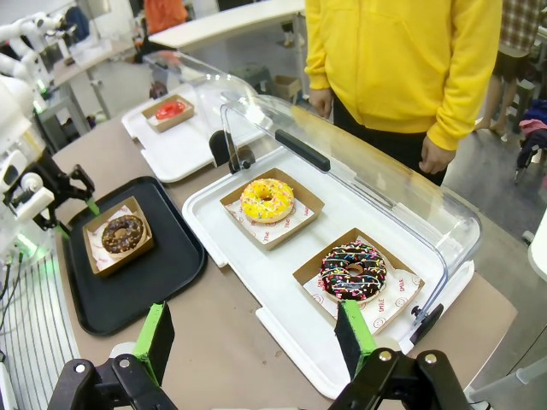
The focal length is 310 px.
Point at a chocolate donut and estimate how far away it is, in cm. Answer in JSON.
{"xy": [354, 271], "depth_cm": 41.6}
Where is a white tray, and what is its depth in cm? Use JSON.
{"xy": [295, 320], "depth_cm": 41.1}
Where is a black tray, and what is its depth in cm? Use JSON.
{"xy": [111, 302], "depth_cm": 47.1}
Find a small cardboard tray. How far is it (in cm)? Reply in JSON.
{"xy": [130, 202], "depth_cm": 59.7}
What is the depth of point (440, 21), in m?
0.41
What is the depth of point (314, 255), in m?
0.44
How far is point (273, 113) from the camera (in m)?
0.46
